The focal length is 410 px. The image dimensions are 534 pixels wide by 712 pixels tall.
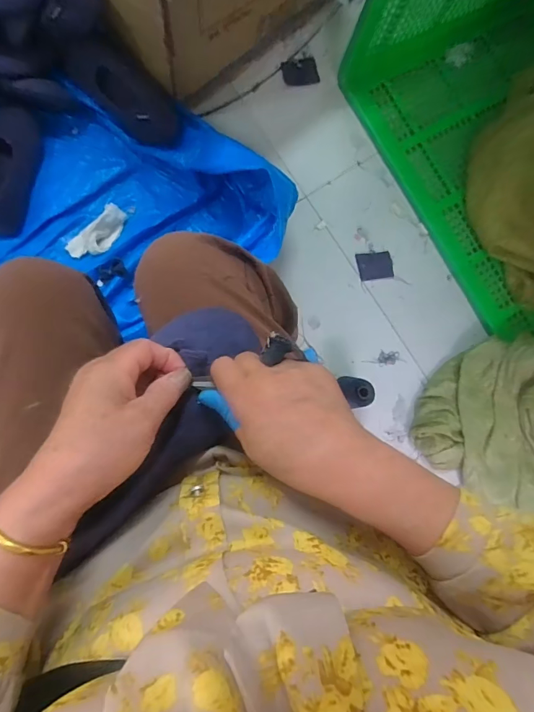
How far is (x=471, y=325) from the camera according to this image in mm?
921

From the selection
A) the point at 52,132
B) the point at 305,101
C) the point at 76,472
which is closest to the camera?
the point at 76,472

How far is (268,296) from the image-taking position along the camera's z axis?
1.587ft

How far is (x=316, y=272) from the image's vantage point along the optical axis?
90.5 cm

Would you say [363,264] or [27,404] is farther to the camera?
[363,264]

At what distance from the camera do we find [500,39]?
1.02 m

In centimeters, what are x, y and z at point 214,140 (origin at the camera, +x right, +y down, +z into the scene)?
(-10.2, -41.5, 79.2)

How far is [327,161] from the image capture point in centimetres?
93.5

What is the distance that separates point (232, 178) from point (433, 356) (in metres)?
0.58

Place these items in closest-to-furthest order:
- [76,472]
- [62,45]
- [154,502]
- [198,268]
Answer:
[76,472] < [154,502] < [198,268] < [62,45]

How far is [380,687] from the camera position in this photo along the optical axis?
172 mm

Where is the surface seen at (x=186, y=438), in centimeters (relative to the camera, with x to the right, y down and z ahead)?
(-6.6, 6.8, 33.7)

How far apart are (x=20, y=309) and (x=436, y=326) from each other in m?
0.82

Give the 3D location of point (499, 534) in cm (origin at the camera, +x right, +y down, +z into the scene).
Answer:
(15.0, 11.5, 26.5)

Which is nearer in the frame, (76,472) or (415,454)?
(76,472)

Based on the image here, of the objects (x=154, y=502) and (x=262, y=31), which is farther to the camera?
(x=262, y=31)

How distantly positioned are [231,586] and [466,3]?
1.24 meters

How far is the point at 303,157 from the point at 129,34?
40.2 centimetres

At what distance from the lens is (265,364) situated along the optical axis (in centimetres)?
30.8

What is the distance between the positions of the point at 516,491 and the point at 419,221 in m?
0.63

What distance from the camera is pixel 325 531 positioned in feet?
1.02

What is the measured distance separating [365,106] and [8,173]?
76.1 centimetres

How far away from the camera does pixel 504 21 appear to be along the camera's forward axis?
1054 millimetres
